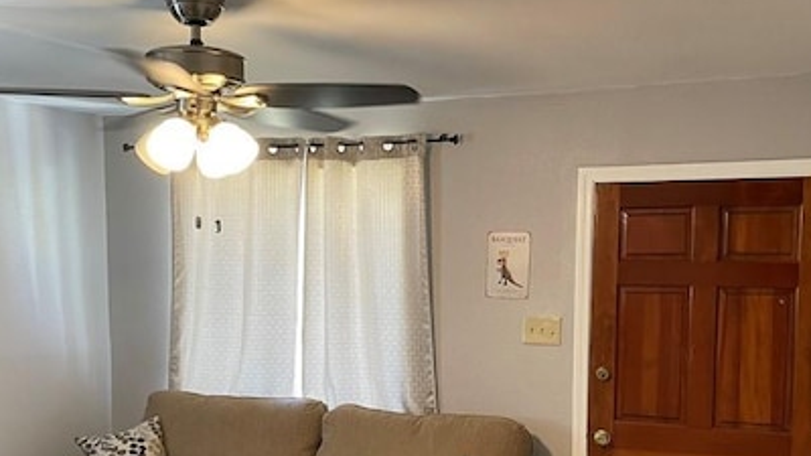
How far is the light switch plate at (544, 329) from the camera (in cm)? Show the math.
Edge pixels: (522, 331), (561, 331)
Actual size ≈ 17.3 cm
Size in the image = 561 - 522 = 39 px
Focal length ≈ 940 px
Distance from the camera = focal length · actual size / size in the image = 940 · 17.3 / 39 = 417.0 cm
